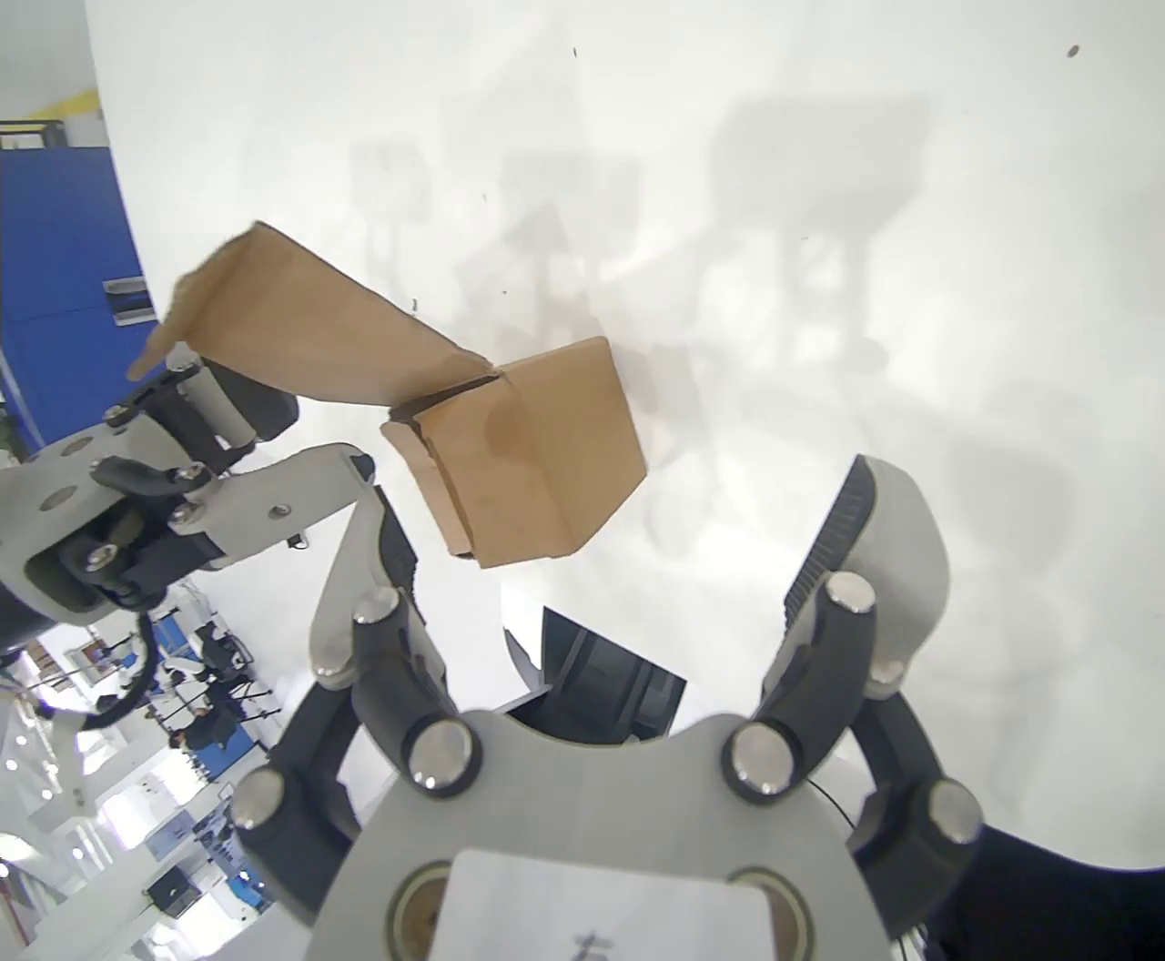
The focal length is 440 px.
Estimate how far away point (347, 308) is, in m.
0.125
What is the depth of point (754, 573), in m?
0.236
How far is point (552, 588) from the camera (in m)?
0.324
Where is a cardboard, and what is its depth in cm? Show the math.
Pixel: (523, 455)
Edges: (202, 265), (624, 498)
Size in pixels = √((624 - 202)² + (498 - 265)²) = 482 px
Physical size ≈ 17.3 cm
Depth = focal length · physical size / size in pixels = 440 · 17.3 / 482 = 15.8 cm
